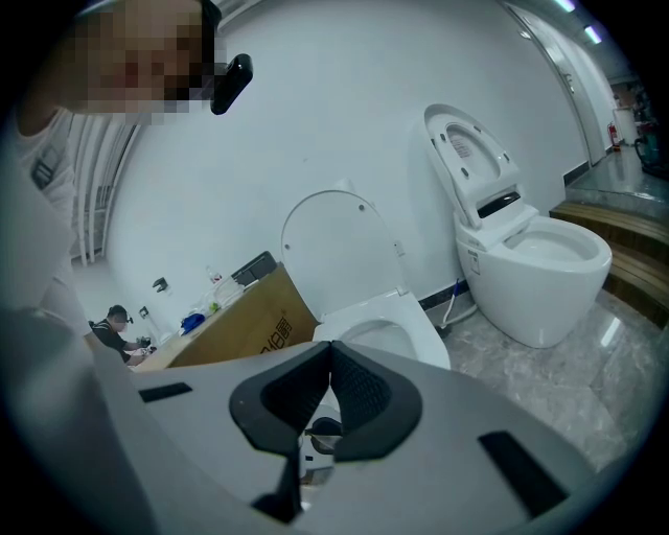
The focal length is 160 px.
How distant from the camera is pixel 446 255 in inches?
30.59

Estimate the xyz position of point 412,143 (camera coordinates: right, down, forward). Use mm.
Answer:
(379, -596, 615)

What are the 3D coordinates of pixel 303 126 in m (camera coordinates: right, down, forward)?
(-0.157, -0.694, 0.636)

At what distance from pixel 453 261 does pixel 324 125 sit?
1000 millimetres

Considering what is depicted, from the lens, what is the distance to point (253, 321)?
0.517 meters

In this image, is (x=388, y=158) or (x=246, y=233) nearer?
(x=388, y=158)

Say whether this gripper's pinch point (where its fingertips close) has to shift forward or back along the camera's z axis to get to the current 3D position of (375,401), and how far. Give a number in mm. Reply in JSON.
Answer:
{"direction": "back", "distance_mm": 46}

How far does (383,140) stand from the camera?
629mm

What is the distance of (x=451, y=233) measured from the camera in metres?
0.737

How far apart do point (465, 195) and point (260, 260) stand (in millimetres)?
902

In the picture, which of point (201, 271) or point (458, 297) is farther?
point (201, 271)

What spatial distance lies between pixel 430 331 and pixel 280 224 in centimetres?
79.9

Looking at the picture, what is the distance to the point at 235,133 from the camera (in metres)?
0.660

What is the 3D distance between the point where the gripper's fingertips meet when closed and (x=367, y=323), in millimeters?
391

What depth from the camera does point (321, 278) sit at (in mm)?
537

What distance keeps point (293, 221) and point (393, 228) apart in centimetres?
50.9

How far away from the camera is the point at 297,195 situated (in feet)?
2.470

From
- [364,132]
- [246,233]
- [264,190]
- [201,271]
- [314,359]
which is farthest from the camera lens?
[201,271]

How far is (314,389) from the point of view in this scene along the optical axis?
0.082 m

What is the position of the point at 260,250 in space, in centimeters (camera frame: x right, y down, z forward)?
(-43.0, -8.7, 86.4)

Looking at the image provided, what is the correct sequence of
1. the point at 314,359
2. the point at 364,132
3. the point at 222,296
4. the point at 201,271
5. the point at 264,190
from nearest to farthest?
the point at 314,359
the point at 222,296
the point at 364,132
the point at 264,190
the point at 201,271

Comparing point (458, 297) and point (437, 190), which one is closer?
point (437, 190)

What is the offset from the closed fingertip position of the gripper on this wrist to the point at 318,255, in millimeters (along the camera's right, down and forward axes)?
(-48, -85, 414)

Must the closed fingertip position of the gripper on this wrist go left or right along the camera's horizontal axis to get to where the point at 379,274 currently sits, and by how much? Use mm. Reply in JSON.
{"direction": "right", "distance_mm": 153}

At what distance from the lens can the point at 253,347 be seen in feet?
1.514

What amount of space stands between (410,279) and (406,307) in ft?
1.552

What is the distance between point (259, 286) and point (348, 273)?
38.2cm
